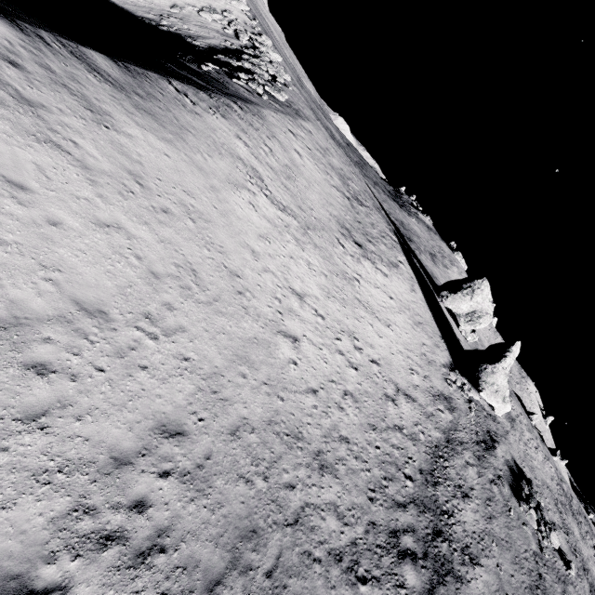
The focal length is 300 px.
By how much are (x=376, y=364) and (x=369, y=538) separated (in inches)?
396

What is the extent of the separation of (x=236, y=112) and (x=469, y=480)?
31216 mm

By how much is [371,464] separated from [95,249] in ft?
52.4

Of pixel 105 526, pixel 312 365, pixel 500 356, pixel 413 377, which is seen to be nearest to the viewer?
pixel 105 526

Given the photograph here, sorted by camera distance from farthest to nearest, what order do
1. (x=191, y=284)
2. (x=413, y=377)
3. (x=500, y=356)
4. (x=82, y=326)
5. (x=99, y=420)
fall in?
1. (x=500, y=356)
2. (x=413, y=377)
3. (x=191, y=284)
4. (x=82, y=326)
5. (x=99, y=420)

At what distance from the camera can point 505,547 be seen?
19922 mm

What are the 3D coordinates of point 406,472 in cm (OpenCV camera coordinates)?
(642, 1030, 1748)

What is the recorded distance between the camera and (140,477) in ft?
25.2

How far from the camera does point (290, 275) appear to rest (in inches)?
701

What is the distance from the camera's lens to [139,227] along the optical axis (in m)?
10.8

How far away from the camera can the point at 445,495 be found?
18.9 meters

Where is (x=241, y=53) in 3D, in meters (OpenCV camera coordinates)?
(-6.97, -30.25, 36.88)

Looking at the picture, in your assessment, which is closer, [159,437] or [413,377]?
[159,437]

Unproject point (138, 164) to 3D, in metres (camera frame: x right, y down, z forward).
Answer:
(-6.32, -5.32, 11.87)

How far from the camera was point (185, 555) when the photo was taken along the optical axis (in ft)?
25.2

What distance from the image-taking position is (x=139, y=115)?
1306 cm

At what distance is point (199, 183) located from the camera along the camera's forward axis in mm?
14414

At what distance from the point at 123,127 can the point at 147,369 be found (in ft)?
31.9

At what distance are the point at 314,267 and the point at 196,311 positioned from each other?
10661mm

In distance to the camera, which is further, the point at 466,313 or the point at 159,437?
the point at 466,313

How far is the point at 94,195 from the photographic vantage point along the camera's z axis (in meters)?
9.81

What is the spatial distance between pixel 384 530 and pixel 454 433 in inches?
501

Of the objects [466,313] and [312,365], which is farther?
[466,313]
